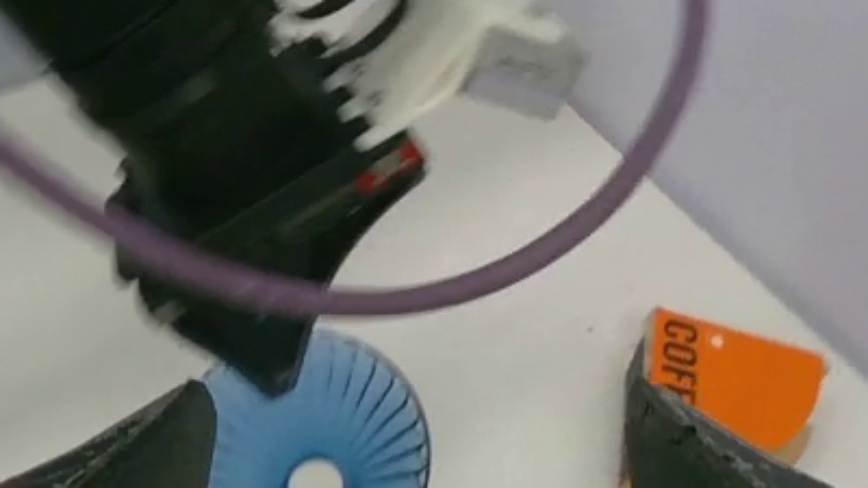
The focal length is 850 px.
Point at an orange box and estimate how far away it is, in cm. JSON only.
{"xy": [736, 376], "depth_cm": 58.8}
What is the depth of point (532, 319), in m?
0.650
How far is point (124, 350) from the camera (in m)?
0.572
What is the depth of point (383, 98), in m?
0.252
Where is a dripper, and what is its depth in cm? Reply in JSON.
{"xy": [317, 458], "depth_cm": 34.8}
